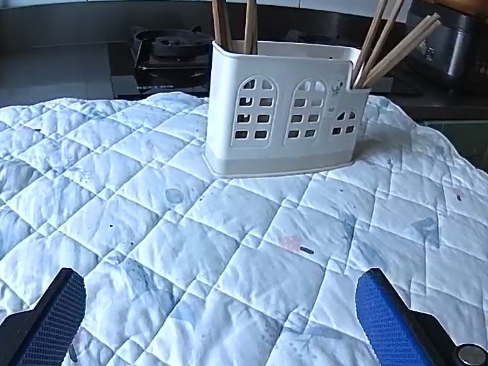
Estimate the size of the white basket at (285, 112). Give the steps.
Physical size ≈ 15.7 cm
Edge pixels: (284, 173), (291, 43)
Size in pixels = √((291 - 284)² + (173 - 43)²) = 130 px
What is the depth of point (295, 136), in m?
0.449
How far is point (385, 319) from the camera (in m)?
0.094
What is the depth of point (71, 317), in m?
0.100
